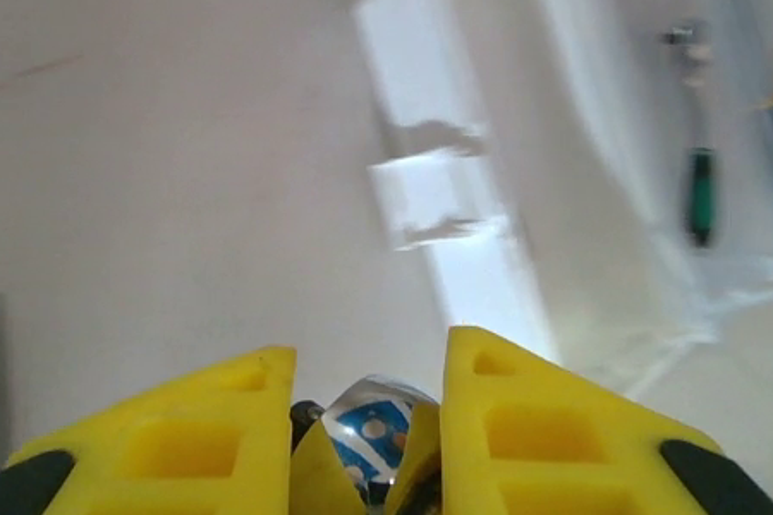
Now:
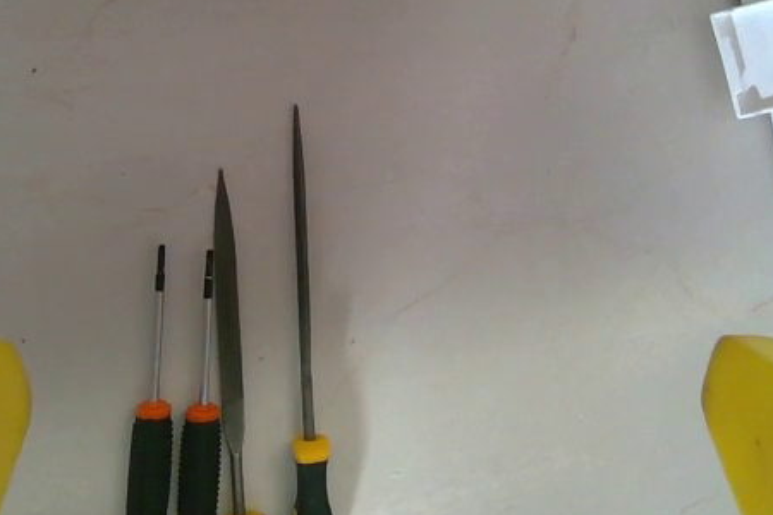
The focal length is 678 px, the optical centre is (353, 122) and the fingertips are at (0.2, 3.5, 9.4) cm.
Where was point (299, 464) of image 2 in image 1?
out of view
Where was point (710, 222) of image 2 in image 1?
[381, 343]
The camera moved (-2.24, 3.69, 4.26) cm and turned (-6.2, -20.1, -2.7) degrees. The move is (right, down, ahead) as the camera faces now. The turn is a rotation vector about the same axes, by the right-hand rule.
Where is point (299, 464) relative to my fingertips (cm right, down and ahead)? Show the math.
Same point in image 1: out of view, so can't triangulate
Estimated depth ≈ 22.5 cm
Right of the camera ≈ -1.8 cm
Down from the camera ≈ 11.5 cm
From the fingertips = (right, down, depth) − fingertips = (-1.8, 11.5, 22.5) − (0.2, 3.5, 9.4) = (-2.0, 8.0, 13.1) cm
Would closing now pinch that exact spot? no
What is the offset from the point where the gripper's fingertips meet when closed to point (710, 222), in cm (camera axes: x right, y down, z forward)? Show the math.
Same point in image 1: (381, 343)
Lens distortion: small
Corrected for the turn = (381, 343) rotated by (6.2, 20.1, 2.7) degrees = (619, 284)
Disparity in x = 619 − 710 = -91 px
Pixels from centre = 619 − 353 = 266 px
Depth = (focal length × move right − pixels from centre × move ahead) ÷ disparity = (678 × (-2.24) − 266 × 4.26) ÷ (-91) = (-1518.72 − 1133.16) ÷ (-91) = -2651.88 ÷ (-91) = 29.1 cm
Right of the camera ≈ 15.5 cm
Down from the camera ≈ 4.3 cm
From the fingertips = (right, down, depth) − fingertips = (15.5, 4.3, 29.1) − (0.2, 3.5, 9.4) = (15.3, 0.8, 19.7) cm
Would closing now pinch that exact spot? no
